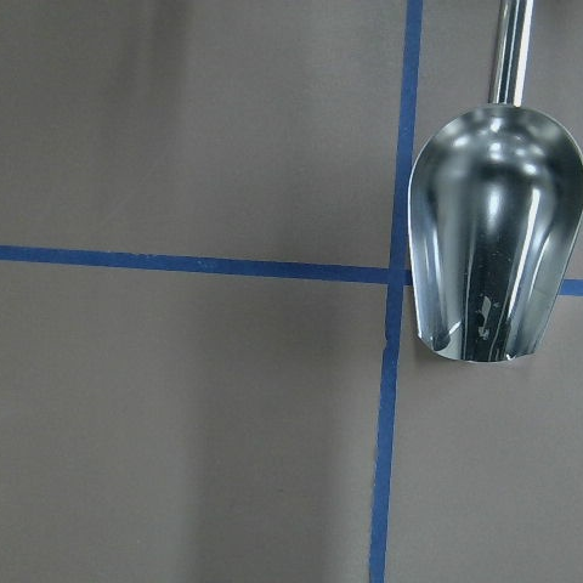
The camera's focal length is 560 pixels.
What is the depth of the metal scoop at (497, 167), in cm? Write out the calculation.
True span ~ 21.2 cm
Endpoints: (497, 24), (497, 361)
Span in the image = 361 - 24 = 337 px
Distance = focal length * true span / span in the image = 560 * 21.2 / 337 = 35.2 cm
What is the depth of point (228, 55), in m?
0.37
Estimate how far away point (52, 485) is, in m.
0.36
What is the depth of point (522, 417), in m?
0.34
